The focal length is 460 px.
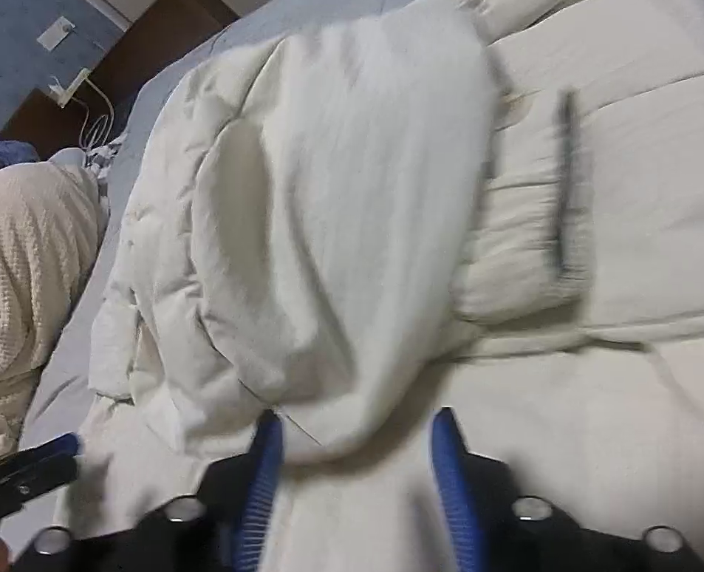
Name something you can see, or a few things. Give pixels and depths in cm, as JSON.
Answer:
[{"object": "folded hump", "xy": [333, 230], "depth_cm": 17.9}]

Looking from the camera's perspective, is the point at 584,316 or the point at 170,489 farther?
the point at 170,489

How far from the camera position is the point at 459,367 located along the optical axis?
201mm

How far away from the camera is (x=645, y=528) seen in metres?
0.111

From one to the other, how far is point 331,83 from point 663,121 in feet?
0.508

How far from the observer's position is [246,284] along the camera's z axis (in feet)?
0.632

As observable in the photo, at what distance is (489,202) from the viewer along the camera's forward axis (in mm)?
155

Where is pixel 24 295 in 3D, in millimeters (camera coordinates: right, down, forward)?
(-581, 8, 654)

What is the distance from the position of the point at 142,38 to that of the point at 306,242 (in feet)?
4.283

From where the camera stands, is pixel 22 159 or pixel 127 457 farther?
pixel 22 159

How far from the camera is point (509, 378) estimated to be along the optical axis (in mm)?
183

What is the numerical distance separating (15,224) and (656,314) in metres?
0.888

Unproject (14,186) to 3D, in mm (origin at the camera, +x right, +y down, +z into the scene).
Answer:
(-637, -199, 673)

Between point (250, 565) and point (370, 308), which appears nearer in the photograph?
point (250, 565)

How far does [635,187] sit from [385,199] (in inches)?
4.03

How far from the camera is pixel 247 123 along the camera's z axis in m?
0.210

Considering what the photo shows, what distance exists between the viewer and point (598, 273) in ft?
0.513

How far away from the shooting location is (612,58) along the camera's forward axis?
0.182 m
